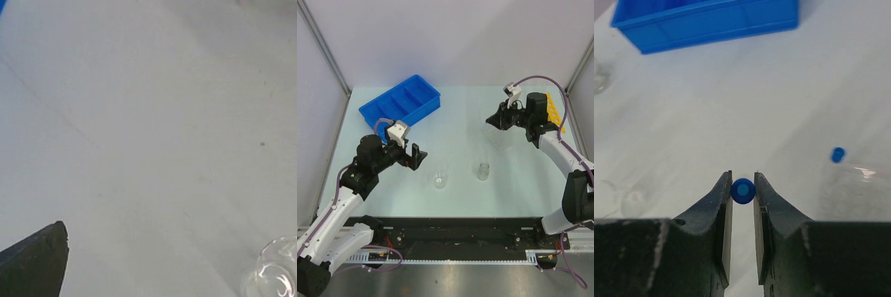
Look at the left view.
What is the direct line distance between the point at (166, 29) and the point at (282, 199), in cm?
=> 22.4 cm
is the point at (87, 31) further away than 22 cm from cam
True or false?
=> True
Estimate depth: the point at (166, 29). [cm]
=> The depth is 47.0 cm.
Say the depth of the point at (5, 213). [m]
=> Looks like 0.380 m.
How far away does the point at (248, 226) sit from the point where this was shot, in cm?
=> It's 36.5 cm away.
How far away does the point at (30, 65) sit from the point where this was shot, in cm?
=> 45.3 cm.
